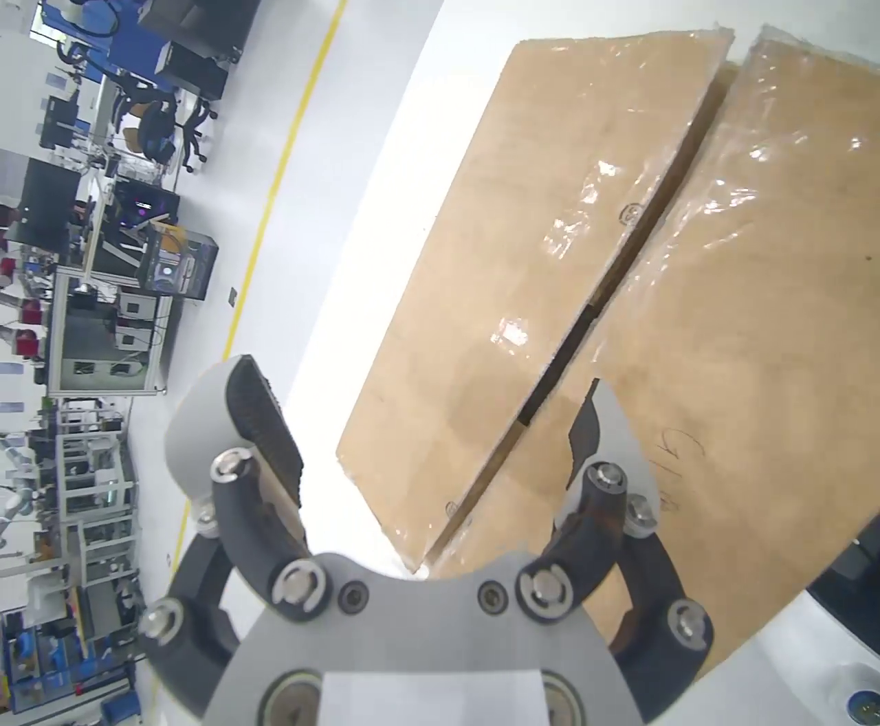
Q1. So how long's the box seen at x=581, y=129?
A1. 12.7 inches

